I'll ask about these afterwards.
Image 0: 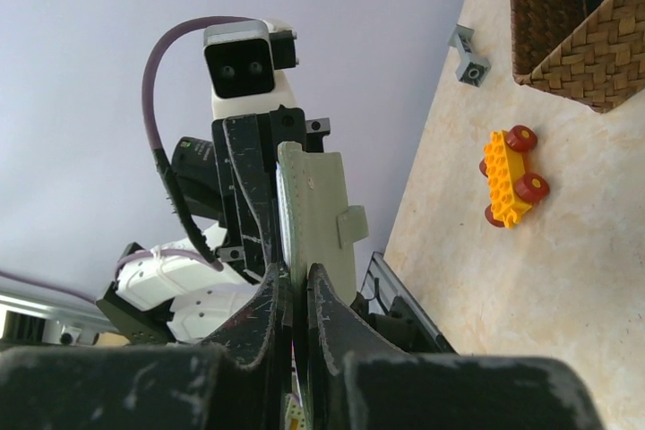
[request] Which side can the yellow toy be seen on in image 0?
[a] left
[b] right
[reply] [b] right
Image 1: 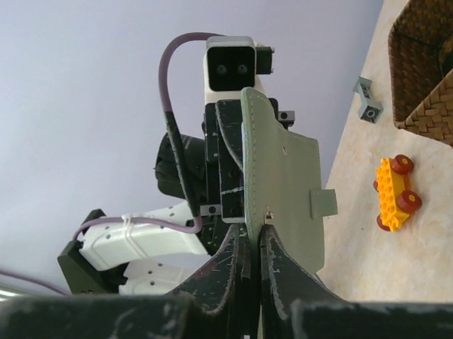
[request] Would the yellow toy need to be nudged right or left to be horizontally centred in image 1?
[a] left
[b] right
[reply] [a] left
